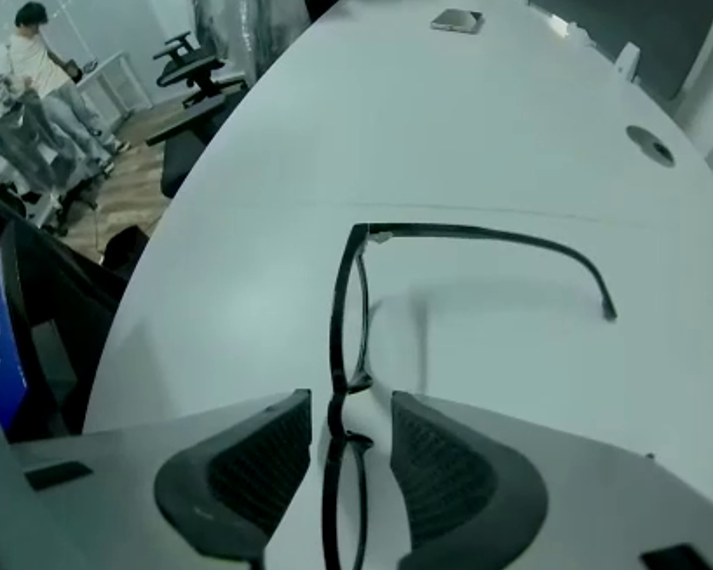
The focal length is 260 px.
**Question:** 8 cm — is point <220, 246> closer than that to the camera?
a. No
b. Yes
**Answer:** a

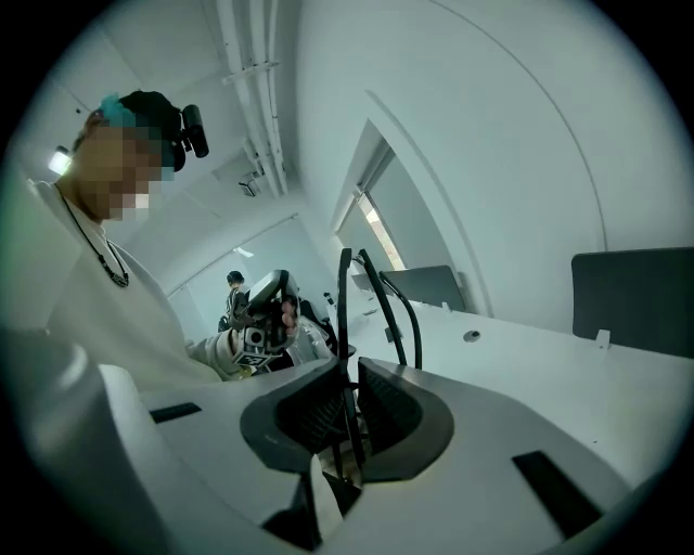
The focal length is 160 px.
**Question:** 160 cm — is point <274, 266> closer than that to the camera?
a. Yes
b. No
**Answer:** b

